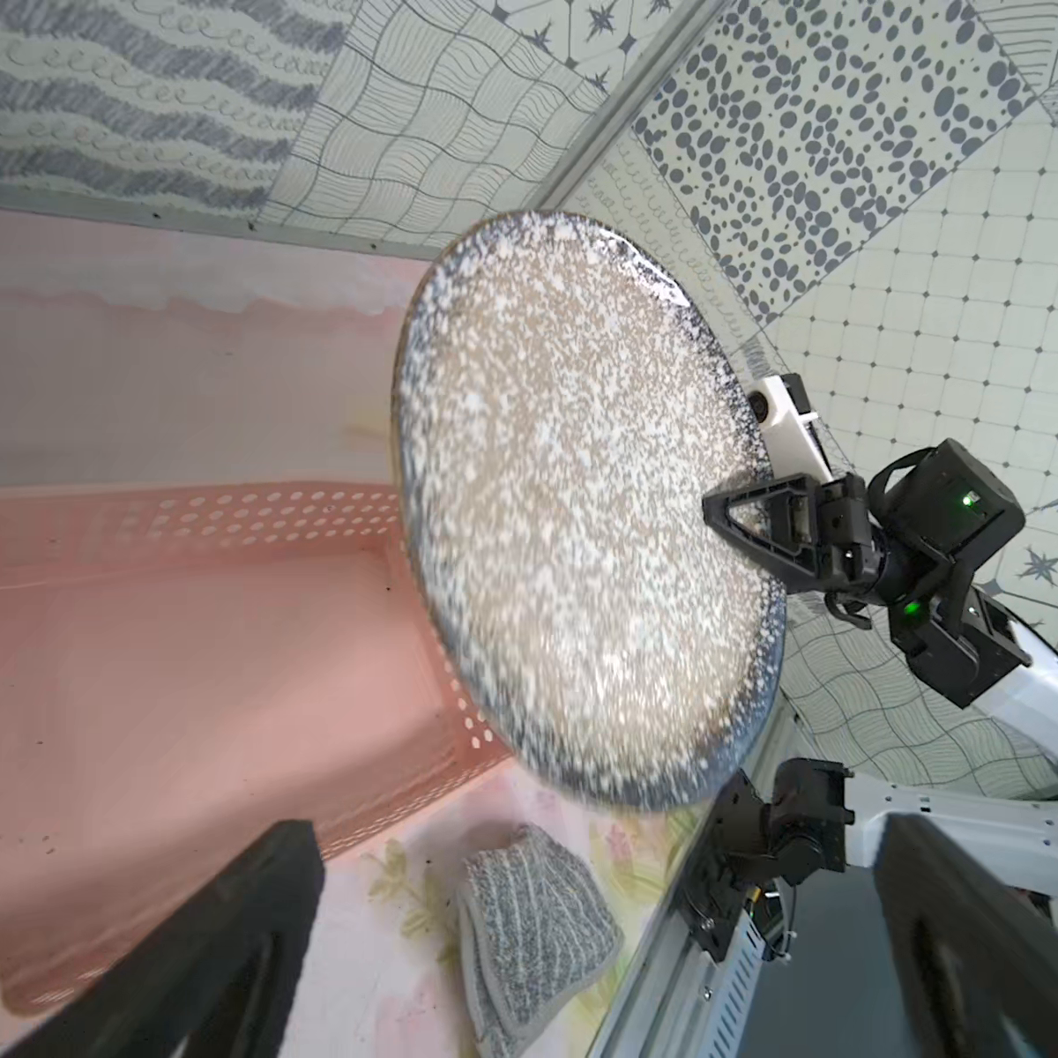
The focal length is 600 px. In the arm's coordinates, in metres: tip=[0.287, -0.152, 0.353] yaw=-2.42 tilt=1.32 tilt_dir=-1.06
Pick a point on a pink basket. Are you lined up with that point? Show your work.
Pink basket: at (178, 670)
Spot straight below the gripper: (134, 1042)
Gap right in the image: about -0.056 m, after correcting for the viewing angle (in raw pixels, the point is right of the landing spot)
Gap up in the image: about 0.160 m
Image right, in the arm's axes = (cos(yaw), sin(yaw)) = (cos(-2.42), sin(-2.42)) = (-0.751, -0.661)
Image up, in the arm's axes = (-sin(yaw), cos(yaw)) = (0.661, -0.751)
Move = gap right * image right + gap up * image up = -0.056 * (-0.751, -0.661) + 0.160 * (0.661, -0.751) = (0.148, -0.083) m
New position = tip + move = (0.287, -0.152) + (0.148, -0.083) = (0.435, -0.235) m
Distance to move = sqrt(0.148^2 + (-0.083)^2) = 0.170 m
Lined up (within 0.02 m)? 0.170 >= 0.02, so no
